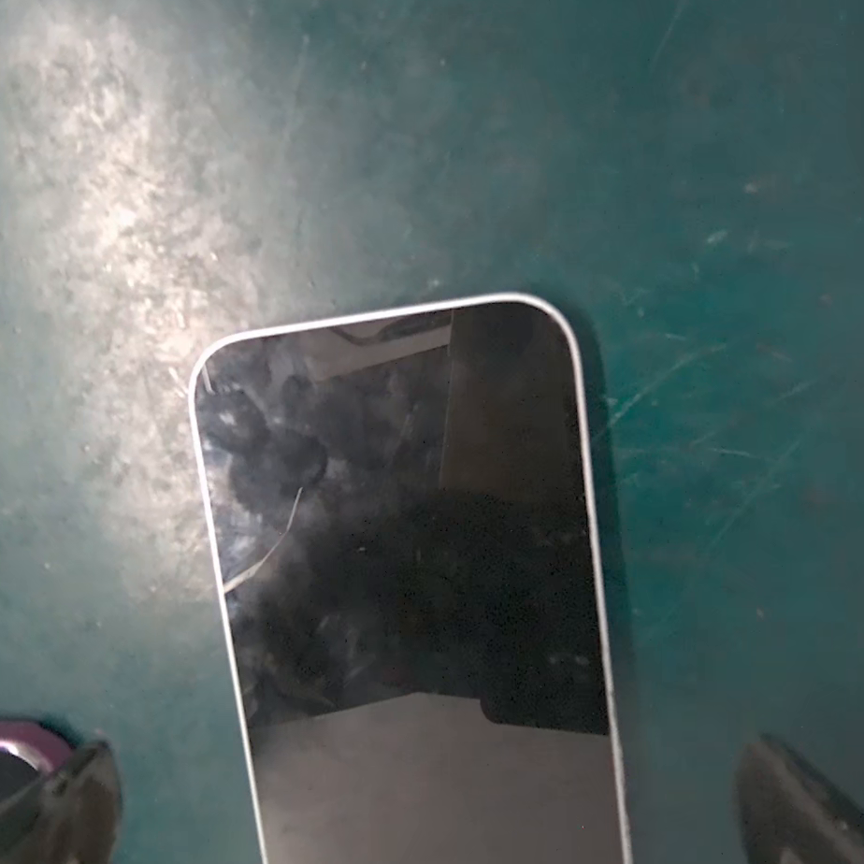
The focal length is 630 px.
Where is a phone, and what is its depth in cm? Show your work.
Location: (394, 437)
Endpoints: (235, 677), (607, 639)
Span in pixels = √((607 - 235)² + (677 - 639)²) = 374 px
Actual span ≈ 7.8 cm
Depth = focal length · actual span / span in pixels = 630 · 7.8 / 374 = 13.1 cm
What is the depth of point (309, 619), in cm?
13.2
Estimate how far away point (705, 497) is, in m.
0.12
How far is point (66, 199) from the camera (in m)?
0.13
